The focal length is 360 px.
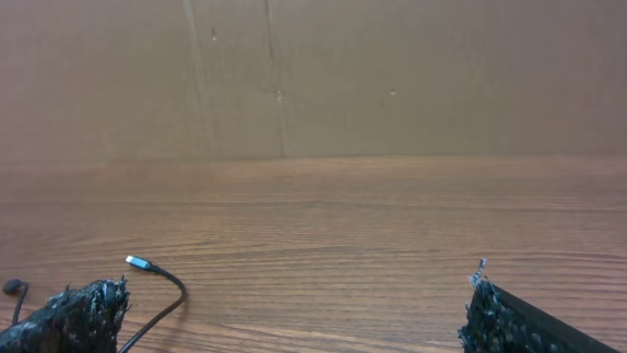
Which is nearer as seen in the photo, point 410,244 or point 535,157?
point 410,244

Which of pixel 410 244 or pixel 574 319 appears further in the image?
pixel 410 244

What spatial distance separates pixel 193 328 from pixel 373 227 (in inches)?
9.07

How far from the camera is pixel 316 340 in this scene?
30.2 centimetres

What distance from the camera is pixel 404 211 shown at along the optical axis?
46.7 centimetres

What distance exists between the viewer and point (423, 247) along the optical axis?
39.9cm

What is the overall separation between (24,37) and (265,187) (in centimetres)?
55.4

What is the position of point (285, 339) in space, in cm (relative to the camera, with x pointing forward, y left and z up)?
(30.5, 2.4, -14.0)

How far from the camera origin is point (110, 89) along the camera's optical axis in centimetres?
65.8

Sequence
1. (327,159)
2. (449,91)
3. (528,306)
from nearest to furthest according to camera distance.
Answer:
(528,306) < (449,91) < (327,159)

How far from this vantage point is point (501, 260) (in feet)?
1.213

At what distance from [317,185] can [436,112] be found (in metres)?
0.230

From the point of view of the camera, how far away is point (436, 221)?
442mm

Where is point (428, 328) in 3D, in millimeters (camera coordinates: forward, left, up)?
(305, -97, -128)

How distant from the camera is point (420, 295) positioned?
1.108ft

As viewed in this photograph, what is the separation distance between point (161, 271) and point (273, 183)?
229 mm

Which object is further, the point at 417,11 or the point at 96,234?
the point at 417,11

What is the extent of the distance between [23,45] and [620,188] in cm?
100.7

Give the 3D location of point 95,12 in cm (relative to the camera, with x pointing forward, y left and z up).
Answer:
(59.9, 38.4, 28.9)

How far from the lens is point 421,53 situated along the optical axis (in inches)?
21.55

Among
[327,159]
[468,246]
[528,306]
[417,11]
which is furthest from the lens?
[327,159]

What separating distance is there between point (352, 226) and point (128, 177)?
441 mm

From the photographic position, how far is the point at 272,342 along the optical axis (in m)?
0.304
